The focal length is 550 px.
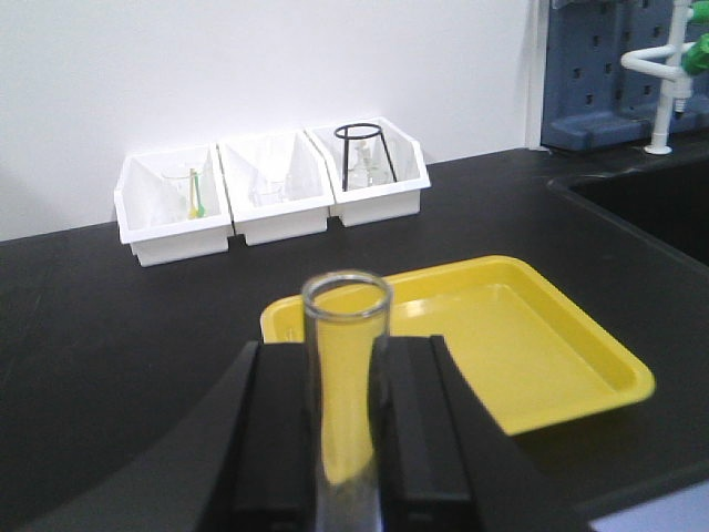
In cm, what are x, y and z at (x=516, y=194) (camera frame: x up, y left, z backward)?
(8.5, -29.9, -94.6)

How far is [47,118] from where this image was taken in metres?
0.901

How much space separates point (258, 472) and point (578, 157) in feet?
3.641

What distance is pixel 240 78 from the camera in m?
0.955

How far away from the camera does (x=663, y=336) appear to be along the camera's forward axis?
0.586m

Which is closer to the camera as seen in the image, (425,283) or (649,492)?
(649,492)

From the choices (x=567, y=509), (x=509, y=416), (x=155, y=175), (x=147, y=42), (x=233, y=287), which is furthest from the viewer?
(x=155, y=175)

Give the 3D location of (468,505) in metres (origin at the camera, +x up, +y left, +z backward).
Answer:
(-0.035, -0.017, -0.074)

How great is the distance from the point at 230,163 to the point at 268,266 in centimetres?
26.4

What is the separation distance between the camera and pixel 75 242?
935 mm

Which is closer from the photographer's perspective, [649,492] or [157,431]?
[649,492]

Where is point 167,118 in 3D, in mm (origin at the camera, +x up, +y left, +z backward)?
(218, 303, -951)

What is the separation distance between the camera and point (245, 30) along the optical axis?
0.924 metres

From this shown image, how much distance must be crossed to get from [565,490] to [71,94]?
885 millimetres

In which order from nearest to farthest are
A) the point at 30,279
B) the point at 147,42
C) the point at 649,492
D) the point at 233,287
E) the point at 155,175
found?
1. the point at 649,492
2. the point at 233,287
3. the point at 30,279
4. the point at 147,42
5. the point at 155,175

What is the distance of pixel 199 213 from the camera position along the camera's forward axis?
927mm

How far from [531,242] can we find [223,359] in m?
0.463

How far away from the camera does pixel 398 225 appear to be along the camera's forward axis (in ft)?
2.895

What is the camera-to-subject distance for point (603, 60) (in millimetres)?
1094

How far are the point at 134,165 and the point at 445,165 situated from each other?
1.929 feet

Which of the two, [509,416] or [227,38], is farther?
[227,38]

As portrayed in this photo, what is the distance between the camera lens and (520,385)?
540mm

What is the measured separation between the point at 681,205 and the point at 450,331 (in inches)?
26.85
